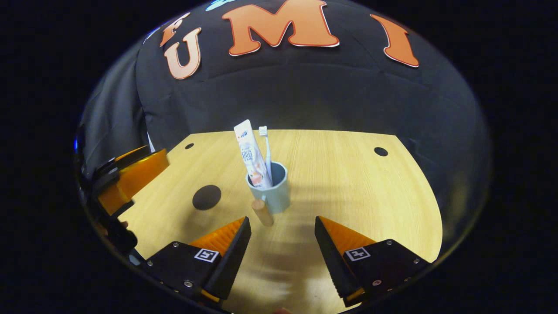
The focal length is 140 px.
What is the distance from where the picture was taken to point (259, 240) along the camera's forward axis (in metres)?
0.236

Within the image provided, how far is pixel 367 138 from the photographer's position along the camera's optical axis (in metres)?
0.452

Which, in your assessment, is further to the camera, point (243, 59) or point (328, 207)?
point (243, 59)

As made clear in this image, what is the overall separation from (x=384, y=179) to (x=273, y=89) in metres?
0.483

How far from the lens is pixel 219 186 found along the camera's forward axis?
360 mm

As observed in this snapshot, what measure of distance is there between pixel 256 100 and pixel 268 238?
1.657 feet

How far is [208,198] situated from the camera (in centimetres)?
33.1

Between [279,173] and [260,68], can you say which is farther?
[260,68]

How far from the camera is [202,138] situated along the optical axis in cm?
61.7

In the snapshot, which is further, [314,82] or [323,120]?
[323,120]

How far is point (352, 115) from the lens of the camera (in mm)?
443

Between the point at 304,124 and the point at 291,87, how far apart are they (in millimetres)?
174

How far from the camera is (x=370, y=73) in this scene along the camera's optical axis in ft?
0.964

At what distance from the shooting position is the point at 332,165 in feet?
1.230

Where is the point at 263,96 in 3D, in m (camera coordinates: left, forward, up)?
(0.059, 0.465, 0.270)

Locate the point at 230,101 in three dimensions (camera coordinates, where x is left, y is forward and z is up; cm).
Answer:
(20.3, 50.4, 27.7)

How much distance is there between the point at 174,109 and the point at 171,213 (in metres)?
0.645
